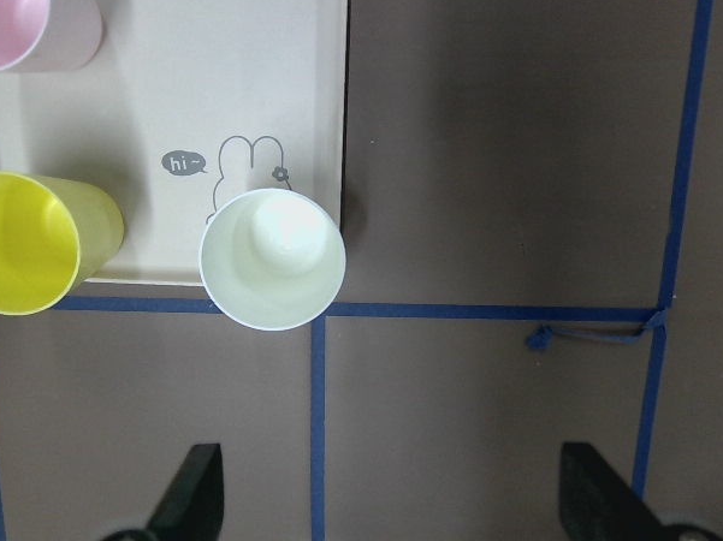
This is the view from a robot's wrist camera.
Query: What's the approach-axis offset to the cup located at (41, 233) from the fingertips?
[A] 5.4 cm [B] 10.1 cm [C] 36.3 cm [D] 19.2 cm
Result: [D]
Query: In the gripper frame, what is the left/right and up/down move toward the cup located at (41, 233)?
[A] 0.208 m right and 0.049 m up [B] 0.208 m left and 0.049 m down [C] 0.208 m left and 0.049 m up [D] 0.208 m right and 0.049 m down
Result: [C]
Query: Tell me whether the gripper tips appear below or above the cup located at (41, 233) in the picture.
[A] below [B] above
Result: [A]
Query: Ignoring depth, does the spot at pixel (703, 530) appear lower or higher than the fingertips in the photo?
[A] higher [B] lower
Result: [B]
